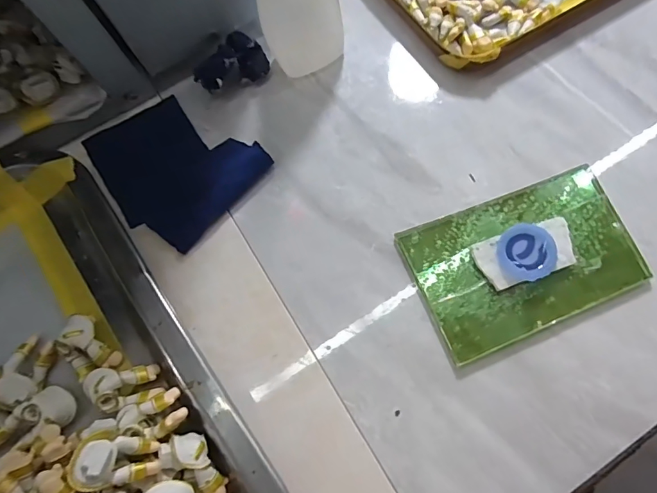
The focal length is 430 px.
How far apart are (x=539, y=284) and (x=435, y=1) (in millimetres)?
176

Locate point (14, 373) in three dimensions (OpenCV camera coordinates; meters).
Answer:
(-0.139, 0.057, 0.205)

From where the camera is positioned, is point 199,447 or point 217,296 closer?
point 199,447

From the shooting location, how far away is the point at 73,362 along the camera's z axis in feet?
0.689

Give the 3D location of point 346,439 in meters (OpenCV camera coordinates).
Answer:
(0.008, 0.085, 0.190)

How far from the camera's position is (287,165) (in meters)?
0.240

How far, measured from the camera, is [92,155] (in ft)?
0.854

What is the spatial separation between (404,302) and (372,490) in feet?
0.270

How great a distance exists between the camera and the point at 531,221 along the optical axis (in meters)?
0.207

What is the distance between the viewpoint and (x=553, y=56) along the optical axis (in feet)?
0.789

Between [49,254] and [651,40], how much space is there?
355 millimetres

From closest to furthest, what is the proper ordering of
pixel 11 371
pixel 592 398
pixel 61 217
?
pixel 592 398 → pixel 11 371 → pixel 61 217

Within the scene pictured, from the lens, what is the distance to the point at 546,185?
0.210m

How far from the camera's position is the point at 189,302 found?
0.734 ft

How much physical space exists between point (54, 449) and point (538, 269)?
0.217 m

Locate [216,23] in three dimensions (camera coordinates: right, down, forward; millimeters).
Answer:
(-63, -127, 252)

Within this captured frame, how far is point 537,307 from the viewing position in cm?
19.3

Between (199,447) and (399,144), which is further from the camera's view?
(399,144)

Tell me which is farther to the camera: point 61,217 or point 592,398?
point 61,217

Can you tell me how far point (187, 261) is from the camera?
0.755ft

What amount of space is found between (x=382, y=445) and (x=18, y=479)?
14.1 centimetres

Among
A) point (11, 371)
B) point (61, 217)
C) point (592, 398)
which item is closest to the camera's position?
point (592, 398)

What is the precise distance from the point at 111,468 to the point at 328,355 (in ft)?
0.306
